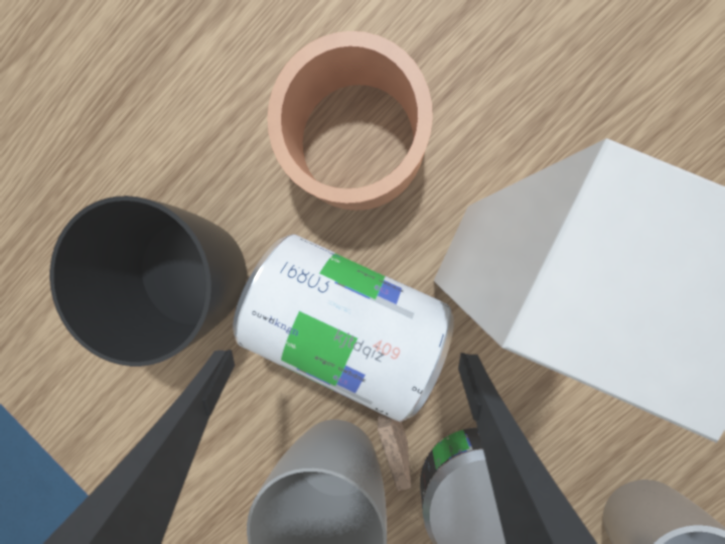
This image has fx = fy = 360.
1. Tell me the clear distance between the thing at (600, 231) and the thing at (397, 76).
About 4.1 centimetres
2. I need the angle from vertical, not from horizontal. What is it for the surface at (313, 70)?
About 0°
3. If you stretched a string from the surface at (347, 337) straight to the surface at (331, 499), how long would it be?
About 15.6 centimetres
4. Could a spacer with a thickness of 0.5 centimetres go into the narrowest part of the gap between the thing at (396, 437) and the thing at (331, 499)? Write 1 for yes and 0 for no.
1
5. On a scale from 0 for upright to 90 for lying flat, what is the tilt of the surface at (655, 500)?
About 4°
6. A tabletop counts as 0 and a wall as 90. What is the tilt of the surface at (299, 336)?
About 10°
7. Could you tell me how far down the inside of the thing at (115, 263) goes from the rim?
About 6.1 centimetres
